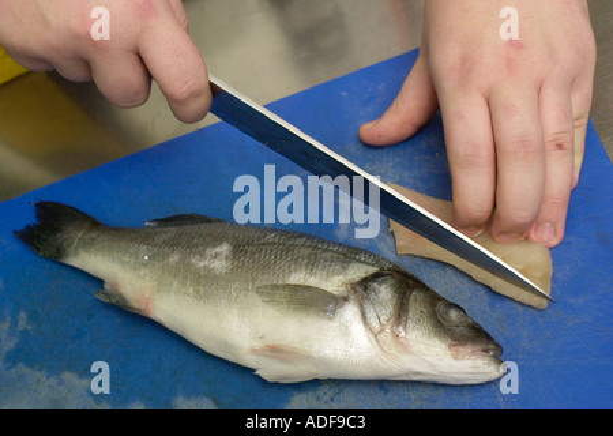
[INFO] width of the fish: 7.4 centimetres
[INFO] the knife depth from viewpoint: 42.8 centimetres
